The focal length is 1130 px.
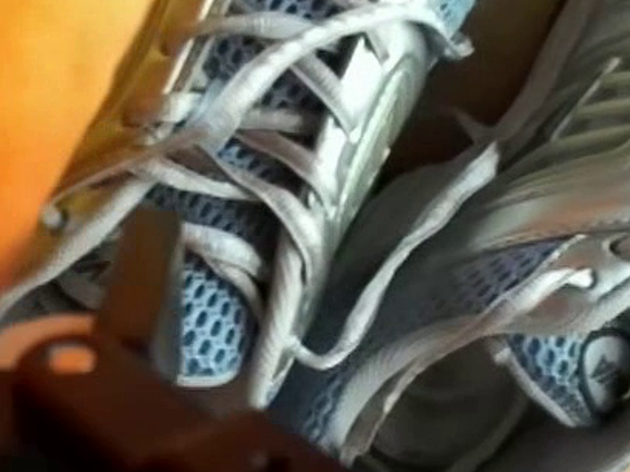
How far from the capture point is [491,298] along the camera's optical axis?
9.64 inches

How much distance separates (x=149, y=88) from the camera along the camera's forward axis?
234 millimetres

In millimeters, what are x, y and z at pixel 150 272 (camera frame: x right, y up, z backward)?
(-20, -4, -136)

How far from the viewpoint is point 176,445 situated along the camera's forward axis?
0.10 meters

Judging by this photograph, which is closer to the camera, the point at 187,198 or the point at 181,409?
the point at 181,409

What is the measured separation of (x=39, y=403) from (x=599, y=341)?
16.6 centimetres

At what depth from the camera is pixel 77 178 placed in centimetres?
23.0

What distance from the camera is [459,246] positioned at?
0.859 feet

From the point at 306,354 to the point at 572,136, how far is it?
0.08m

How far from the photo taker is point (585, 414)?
0.26 metres

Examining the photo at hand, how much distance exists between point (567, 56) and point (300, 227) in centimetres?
9.7

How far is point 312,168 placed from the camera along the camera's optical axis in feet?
0.77

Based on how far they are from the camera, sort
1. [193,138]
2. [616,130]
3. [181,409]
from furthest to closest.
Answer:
[616,130]
[193,138]
[181,409]

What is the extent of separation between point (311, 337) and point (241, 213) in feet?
0.11

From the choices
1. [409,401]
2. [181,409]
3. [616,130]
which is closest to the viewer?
[181,409]

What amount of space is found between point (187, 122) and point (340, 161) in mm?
34

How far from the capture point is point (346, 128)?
0.24 m

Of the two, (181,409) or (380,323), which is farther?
(380,323)

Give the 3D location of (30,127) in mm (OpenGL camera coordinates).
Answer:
(-36, 14, -141)

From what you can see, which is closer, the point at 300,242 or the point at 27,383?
the point at 27,383

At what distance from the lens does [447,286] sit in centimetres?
25.6

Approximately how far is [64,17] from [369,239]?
0.14m

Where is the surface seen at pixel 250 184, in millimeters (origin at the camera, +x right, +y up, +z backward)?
(-13, 11, -229)
